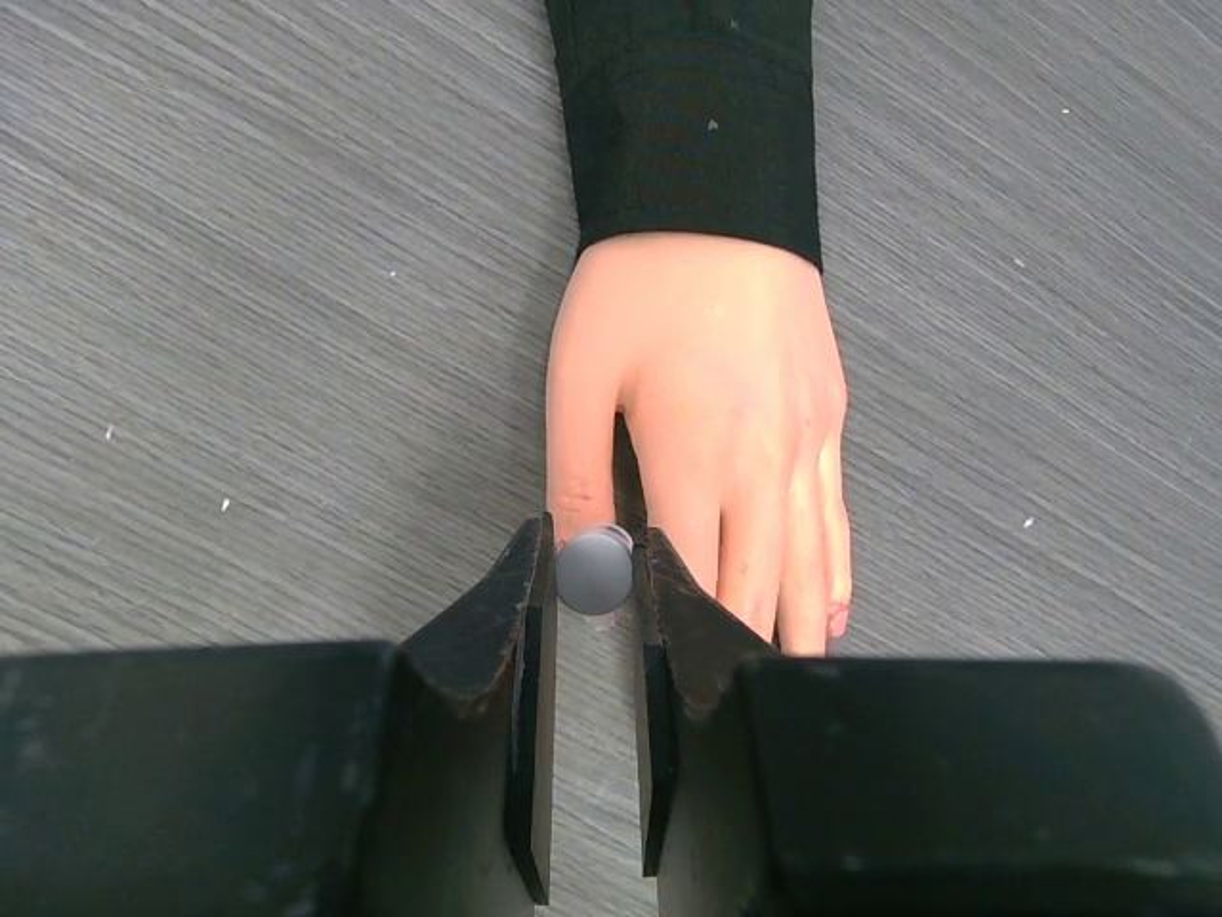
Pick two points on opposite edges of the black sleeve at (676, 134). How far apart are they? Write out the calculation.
Real size ≈ 6.7 cm
Edges: (568, 134), (812, 134)
Size in pixels = 812 − 568 = 244 px
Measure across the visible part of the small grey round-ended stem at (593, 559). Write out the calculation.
Real size ≈ 1.8 cm
Edges: (593, 528), (593, 616)
Size in pixels = 616 − 528 = 88 px
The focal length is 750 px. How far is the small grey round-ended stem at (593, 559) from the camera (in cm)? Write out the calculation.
Depth = focal length × real size / size in pixels = 750 × 1.8 / 88 = 15.3 cm
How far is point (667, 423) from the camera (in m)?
0.185
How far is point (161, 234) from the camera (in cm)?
20.0
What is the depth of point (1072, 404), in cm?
25.7
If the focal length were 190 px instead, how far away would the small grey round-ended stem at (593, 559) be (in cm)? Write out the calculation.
Depth = focal length × real size / size in pixels = 190 × 1.8 / 88 = 3.9 cm
